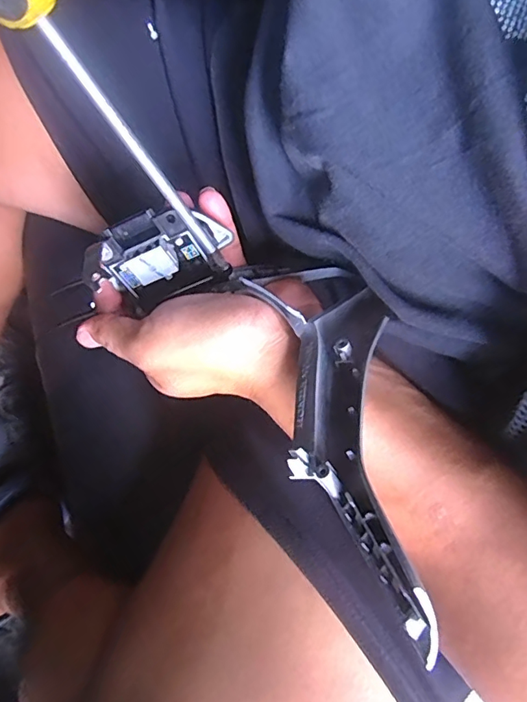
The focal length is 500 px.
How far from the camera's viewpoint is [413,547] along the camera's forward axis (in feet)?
0.709

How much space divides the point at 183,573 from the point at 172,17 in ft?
1.202

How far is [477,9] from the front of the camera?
18.0cm

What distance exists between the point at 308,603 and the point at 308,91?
0.776 feet

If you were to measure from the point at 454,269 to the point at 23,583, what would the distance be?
48.3cm

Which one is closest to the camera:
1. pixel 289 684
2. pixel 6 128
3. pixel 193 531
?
pixel 289 684

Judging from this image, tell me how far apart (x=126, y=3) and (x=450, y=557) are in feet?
1.338

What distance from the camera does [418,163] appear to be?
0.708 feet

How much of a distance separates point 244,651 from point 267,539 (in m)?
0.049

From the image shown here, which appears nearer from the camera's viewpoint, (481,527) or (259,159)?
(481,527)

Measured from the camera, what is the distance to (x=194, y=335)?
23.7 centimetres

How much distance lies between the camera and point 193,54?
0.350 metres

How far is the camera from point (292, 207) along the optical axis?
0.945ft

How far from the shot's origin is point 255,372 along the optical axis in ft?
0.779

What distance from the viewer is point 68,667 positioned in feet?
0.968

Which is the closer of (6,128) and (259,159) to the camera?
(259,159)

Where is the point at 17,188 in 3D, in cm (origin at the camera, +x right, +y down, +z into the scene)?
(-18.9, -12.5, 38.1)

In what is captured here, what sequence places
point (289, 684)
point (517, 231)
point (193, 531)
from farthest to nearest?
1. point (193, 531)
2. point (289, 684)
3. point (517, 231)

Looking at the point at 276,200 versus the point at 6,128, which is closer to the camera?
the point at 276,200

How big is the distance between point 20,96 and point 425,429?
329 millimetres

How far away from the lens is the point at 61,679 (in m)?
0.292

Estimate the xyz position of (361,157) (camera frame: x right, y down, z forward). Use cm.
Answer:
(4.4, -8.6, 22.1)

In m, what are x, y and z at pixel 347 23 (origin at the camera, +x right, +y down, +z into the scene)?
(0.037, -0.142, 0.215)
